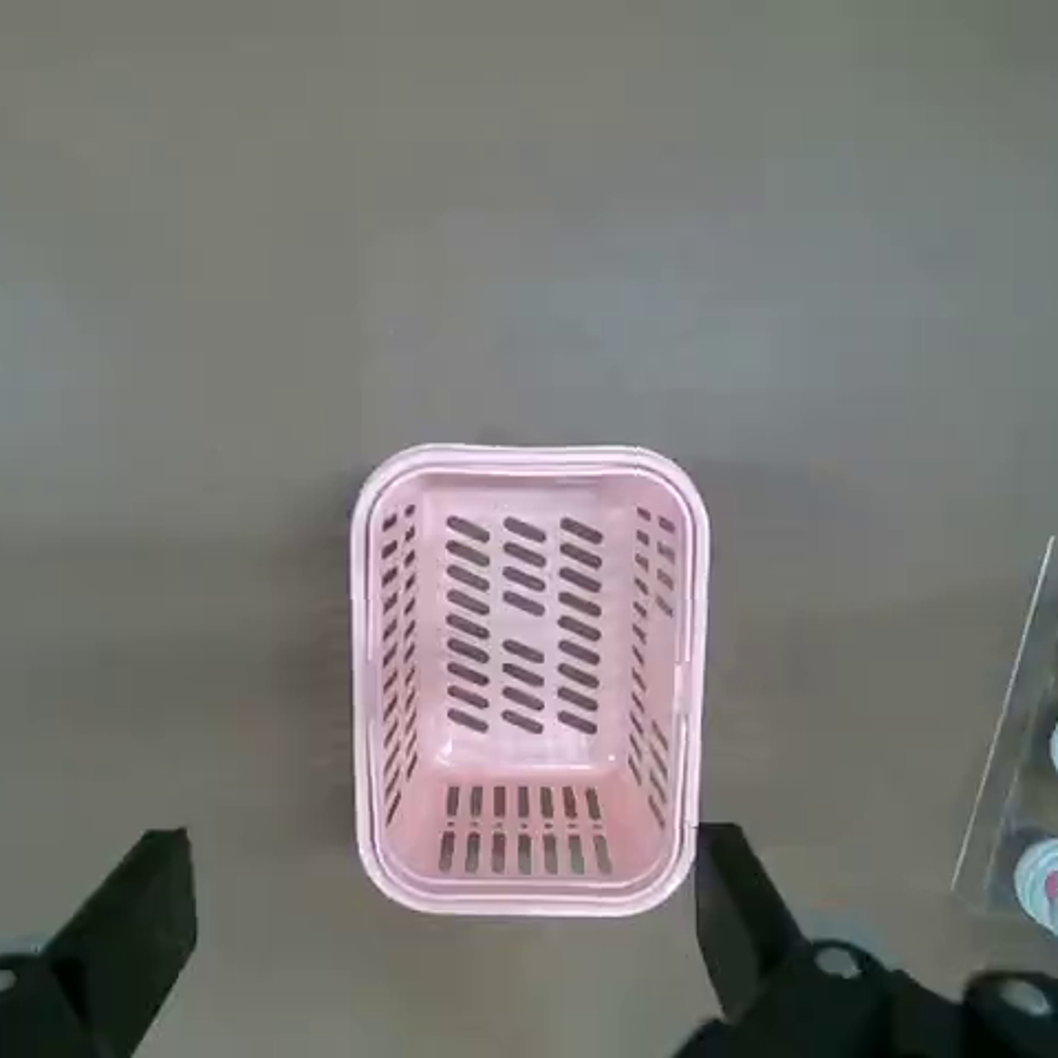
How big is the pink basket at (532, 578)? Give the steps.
Real size ≈ 27.4 cm
Edge pixels: (530, 450), (530, 913)
Size in the image = 913 - 450 = 463 px
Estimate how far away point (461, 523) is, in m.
0.62
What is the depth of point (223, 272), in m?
0.61
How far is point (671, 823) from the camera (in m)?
0.51
